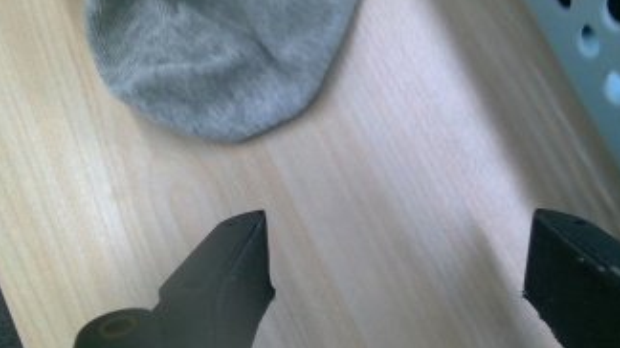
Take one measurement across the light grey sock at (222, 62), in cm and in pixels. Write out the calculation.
True size ≈ 7.5 cm
Endpoints: (96, 62), (330, 62)
Size in the image = 330 − 96 = 234 px
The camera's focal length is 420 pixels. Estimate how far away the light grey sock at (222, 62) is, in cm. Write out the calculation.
Depth = focal length × true size / size in the image = 420 × 7.5 / 234 = 13.5 cm
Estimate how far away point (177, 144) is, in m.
0.147
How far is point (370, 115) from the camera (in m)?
0.140
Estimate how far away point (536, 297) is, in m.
0.095
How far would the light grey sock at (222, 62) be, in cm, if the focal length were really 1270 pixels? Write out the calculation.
Depth = focal length × true size / size in the image = 1270 × 7.5 / 234 = 40.7 cm
